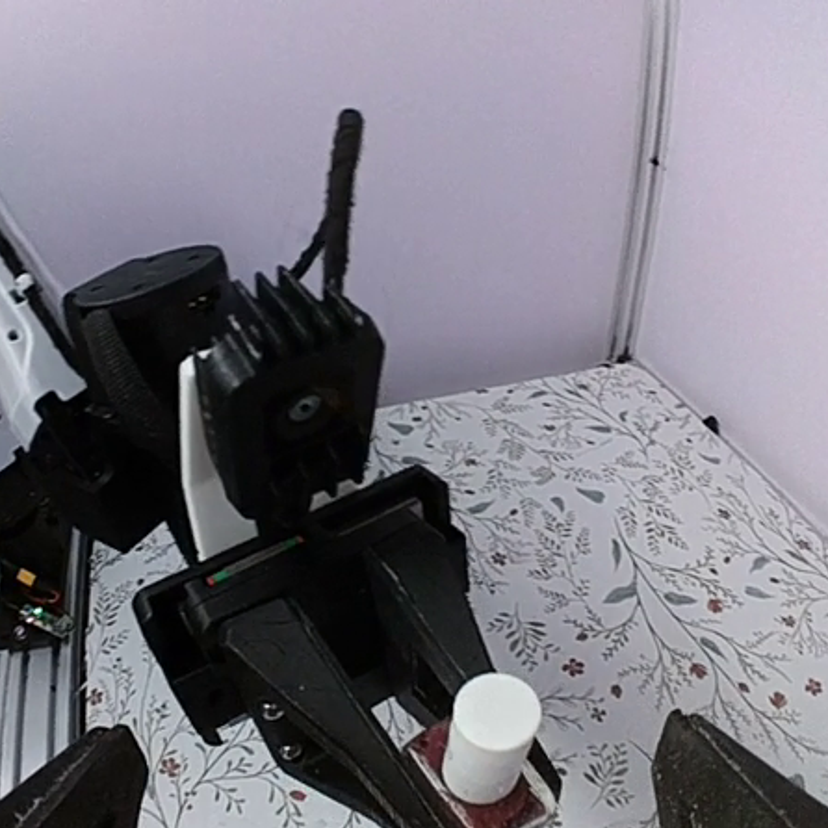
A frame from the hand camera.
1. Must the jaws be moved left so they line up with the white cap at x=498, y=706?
no
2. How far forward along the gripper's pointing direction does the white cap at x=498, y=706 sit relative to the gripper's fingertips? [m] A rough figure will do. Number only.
0.01
